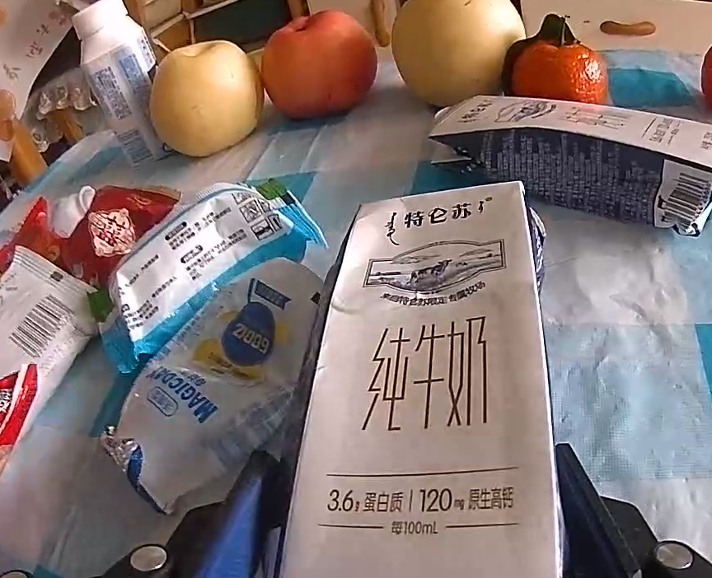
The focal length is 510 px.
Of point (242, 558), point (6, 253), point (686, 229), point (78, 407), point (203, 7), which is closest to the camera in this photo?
point (242, 558)

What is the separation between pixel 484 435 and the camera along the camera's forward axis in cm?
9.2

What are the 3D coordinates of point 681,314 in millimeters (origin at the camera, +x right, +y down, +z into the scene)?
(109, 7, 144)

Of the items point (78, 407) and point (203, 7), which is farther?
point (203, 7)

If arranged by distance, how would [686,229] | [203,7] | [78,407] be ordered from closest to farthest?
[686,229] < [78,407] < [203,7]

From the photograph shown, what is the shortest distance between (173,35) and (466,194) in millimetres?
1502

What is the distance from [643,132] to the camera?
170 millimetres

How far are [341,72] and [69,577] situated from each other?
298mm

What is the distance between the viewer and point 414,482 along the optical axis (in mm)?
90

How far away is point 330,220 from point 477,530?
0.571 ft

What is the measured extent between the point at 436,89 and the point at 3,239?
14.65 inches

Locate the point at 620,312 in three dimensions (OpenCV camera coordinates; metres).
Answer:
(0.088, 0.007, 0.152)

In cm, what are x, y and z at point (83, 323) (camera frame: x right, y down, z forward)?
(-12.6, 1.3, 20.8)

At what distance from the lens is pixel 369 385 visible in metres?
0.109

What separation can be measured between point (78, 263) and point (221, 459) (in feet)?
0.496

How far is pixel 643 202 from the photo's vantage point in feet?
0.556

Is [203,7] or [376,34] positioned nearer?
[376,34]

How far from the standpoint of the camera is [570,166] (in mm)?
188

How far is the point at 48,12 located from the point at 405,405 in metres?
1.506

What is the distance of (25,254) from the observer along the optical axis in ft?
0.794

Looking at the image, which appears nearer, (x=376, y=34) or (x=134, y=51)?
(x=134, y=51)

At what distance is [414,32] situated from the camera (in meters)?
0.262

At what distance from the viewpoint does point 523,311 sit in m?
0.110
